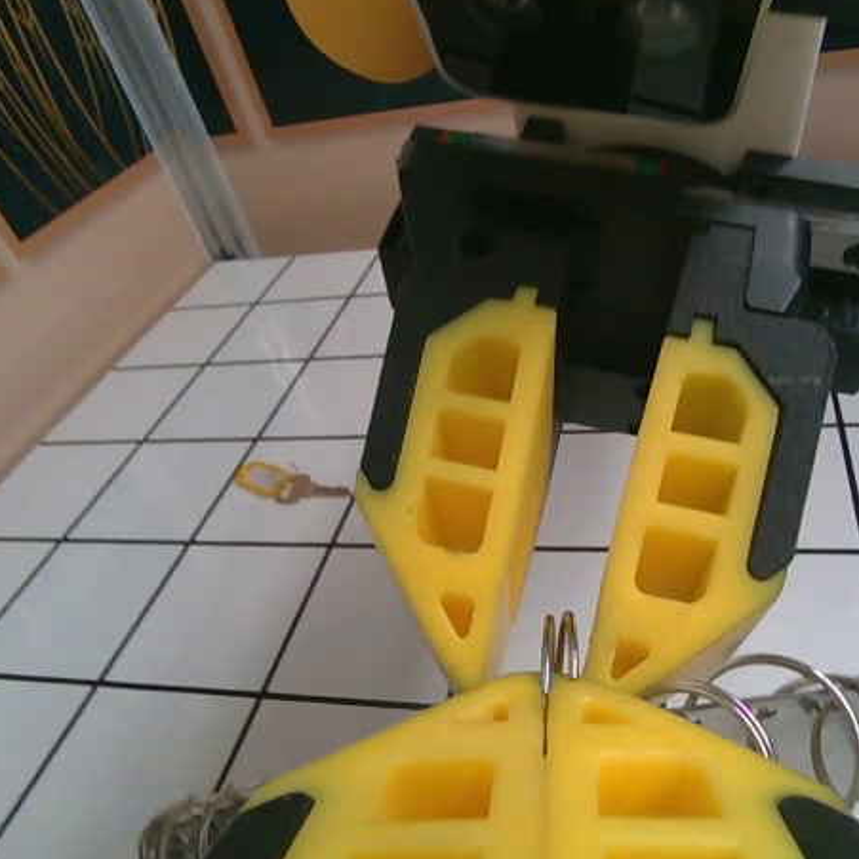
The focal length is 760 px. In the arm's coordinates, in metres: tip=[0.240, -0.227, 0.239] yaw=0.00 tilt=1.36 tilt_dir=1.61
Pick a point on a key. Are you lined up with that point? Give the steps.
Key: at (282, 480)
Spot straight below the gripper: below the image
Error right in the image ≈ -0.216 m
Error up in the image ≈ 0.325 m
Image right, in the arm's axes = (cos(yaw), sin(yaw)) = (cos(0.00), sin(0.00)) = (1.000, 0.000)
Image up, in the arm's axes = (-sin(yaw), cos(yaw)) = (0.000, 1.000)
Move = error right * image right + error up * image up = -0.216 * (1.000, 0.000) + 0.325 * (0.000, 1.000) = (-0.216, 0.325) m
New position = tip + move = (0.240, -0.227) + (-0.216, 0.325) = (0.024, 0.098) m
Distance to move = sqrt((-0.216)^2 + 0.325^2) = 0.390 m
Lined up (within 0.02 m)? 0.390 >= 0.02, so no
